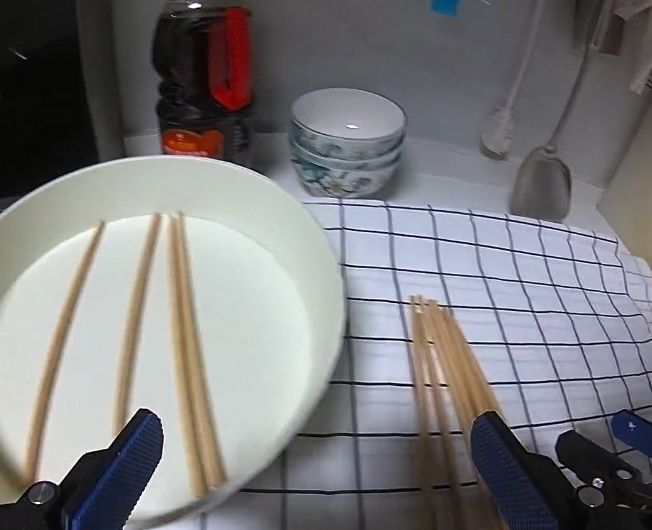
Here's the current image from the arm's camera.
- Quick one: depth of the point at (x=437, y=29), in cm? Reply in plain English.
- Roughly 36.6 cm from the viewpoint.
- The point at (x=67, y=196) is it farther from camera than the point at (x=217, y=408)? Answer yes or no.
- yes
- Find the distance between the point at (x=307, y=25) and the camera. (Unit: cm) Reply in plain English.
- The camera is 36.1 cm from the point at (x=307, y=25).
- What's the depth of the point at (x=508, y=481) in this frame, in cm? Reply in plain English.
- Around 7.9 cm.
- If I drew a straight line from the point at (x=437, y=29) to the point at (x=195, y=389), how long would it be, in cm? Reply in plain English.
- 42.7 cm or so.
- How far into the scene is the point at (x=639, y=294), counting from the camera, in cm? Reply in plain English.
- 38.5 cm or so.
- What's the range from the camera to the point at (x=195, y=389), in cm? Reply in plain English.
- Looks like 21.3 cm.
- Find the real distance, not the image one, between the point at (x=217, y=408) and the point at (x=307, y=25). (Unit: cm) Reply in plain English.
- approx 37.8 cm
